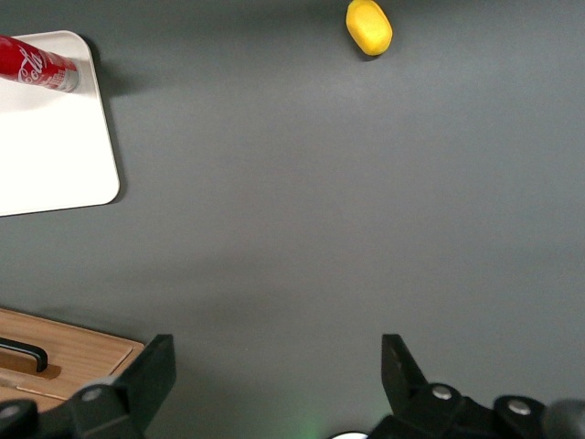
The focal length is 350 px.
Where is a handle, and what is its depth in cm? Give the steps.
Pixel: (41, 358)
Edge pixels: (7, 339), (47, 365)
Apparent size = √((47 - 7)² + (365 - 339)²) = 48 px
Real size ≈ 6.7 cm
Depth = focal length · real size / apparent size = 350 · 6.7 / 48 = 48.9 cm
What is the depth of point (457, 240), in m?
0.611
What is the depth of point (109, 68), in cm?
55.0
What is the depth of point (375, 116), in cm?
56.8
